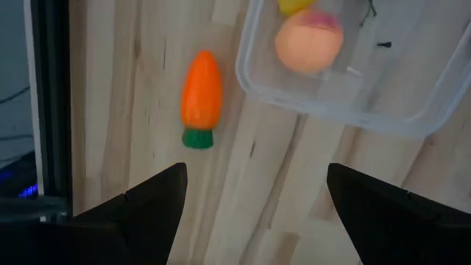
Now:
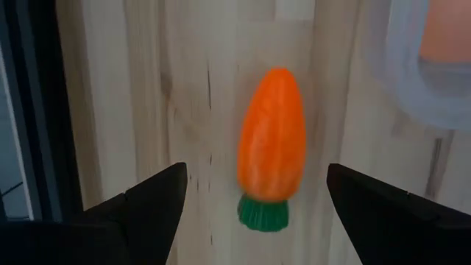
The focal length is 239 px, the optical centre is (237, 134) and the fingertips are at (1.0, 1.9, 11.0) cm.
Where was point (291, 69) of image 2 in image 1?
[216, 53]
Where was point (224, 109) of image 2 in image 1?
[172, 72]
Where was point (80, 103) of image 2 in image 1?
[79, 54]
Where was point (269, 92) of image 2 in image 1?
[199, 66]
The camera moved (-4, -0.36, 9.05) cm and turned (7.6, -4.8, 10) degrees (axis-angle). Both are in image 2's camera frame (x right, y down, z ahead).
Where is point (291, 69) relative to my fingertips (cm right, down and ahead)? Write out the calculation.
Match in image 1: (216, 53)
Lens distortion: small
Without the rotation = (216, 53) rotated by (-7.6, 4.8, -10) degrees = (226, 90)
Parallax in x = 226 - 291 = -65 px
Pixels from centre = 226 - 237 = -11 px
Depth = (focal length * move right - pixels from centre * move ahead) / parallax = (239 * (-4) - (-11) * 9.05) / (-65) = (-956 - (-99.55)) / (-65) = -856.45 / (-65) = 13.2 cm
Right of the camera = (x - centre x) * depth / focal length = (291 - 237) * 13.2 / 239 = 3.0 cm
Down from the camera = (y - centre y) * depth / focal length = (69 - 134) * 13.2 / 239 = -3.6 cm
From the fingertips = (right, down, depth) - fingertips = (3.0, -3.6, 13.2) - (1.0, 1.9, 11.0) = (2.0, -5.5, 2.2) cm
Between the fingers? no
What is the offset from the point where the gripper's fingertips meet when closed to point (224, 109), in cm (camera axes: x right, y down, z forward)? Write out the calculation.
Match in image 1: (172, 72)
Lens distortion: small
Without the rotation = (172, 72) rotated by (-7.6, 4.8, -10) degrees = (188, 116)
Parallax in x = 188 - 224 = -36 px
Pixels from centre = 188 - 237 = -49 px
Depth = (focal length * move right - pixels from centre * move ahead) / parallax = (239 * (-4) - (-49) * 9.05) / (-36) = (-956 - (-443.45)) / (-36) = -512.55 / (-36) = 14.2 cm
Right of the camera = (x - centre x) * depth / focal length = (224 - 237) * 14.2 / 239 = -0.8 cm
Down from the camera = (y - centre y) * depth / focal length = (109 - 134) * 14.2 / 239 = -1.5 cm
From the fingertips = (right, down, depth) - fingertips = (-0.8, -1.5, 14.2) - (1.0, 1.9, 11.0) = (-1.8, -3.4, 3.2) cm
Between the fingers? no
